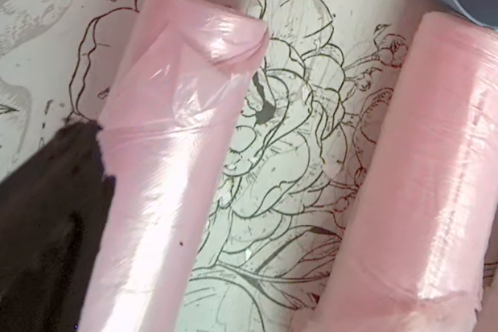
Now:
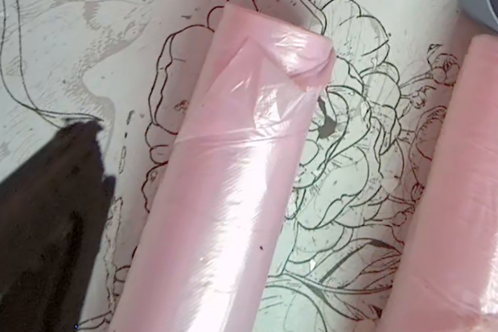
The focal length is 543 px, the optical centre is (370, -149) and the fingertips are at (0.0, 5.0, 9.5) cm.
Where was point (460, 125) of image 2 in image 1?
[406, 106]
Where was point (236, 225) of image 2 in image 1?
[154, 221]
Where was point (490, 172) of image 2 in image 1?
[433, 154]
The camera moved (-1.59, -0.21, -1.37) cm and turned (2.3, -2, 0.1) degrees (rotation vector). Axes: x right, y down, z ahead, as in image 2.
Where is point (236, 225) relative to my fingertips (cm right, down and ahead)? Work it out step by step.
Match in image 1: (154, 221)
Lens distortion: small
With the camera's turn undone = (154, 221) rotated by (-2.3, 2, -0.1) degrees = (171, 249)
Disparity in x = 171 - 236 = -65 px
Pixels from centre = 171 - 370 = -199 px
Depth = (focal length * move right - pixels from centre * move ahead) / disparity = (543 * (-1.59) - (-199) * (-1.37)) / (-65) = (-863.37 - 272.63) / (-65) = -1136 / (-65) = 17.5 cm
Right of the camera ~ -4.3 cm
Down from the camera ~ 11.3 cm
Offset = (right, down, depth) - fingertips = (-4.3, 11.3, 17.5) - (0.0, 5.0, 9.5) = (-4.3, 6.3, 8.0) cm
Between the fingers? no
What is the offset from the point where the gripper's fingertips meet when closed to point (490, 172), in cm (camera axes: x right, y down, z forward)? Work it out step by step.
Match in image 1: (433, 154)
Lens distortion: small
With the camera's turn undone = (433, 154) rotated by (-2.3, 2, -0.1) degrees = (455, 185)
Disparity in x = 455 - 490 = -35 px
Pixels from centre = 455 - 370 = 85 px
Depth = (focal length * move right - pixels from centre * move ahead) / disparity = (543 * (-1.59) - 85 * (-1.37)) / (-35) = (-863.37 - (-116.45)) / (-35) = -746.92 / (-35) = 21.3 cm
Right of the camera ~ 4.7 cm
Down from the camera ~ 11.8 cm
Offset = (right, down, depth) - fingertips = (4.7, 11.8, 21.3) - (0.0, 5.0, 9.5) = (4.7, 6.8, 11.8) cm
Between the fingers? no
